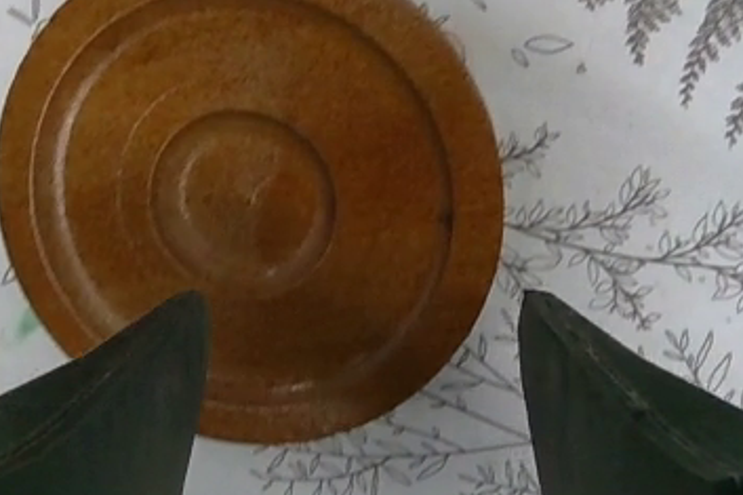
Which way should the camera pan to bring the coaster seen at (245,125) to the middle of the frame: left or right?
left
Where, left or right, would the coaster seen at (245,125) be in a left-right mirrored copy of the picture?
right
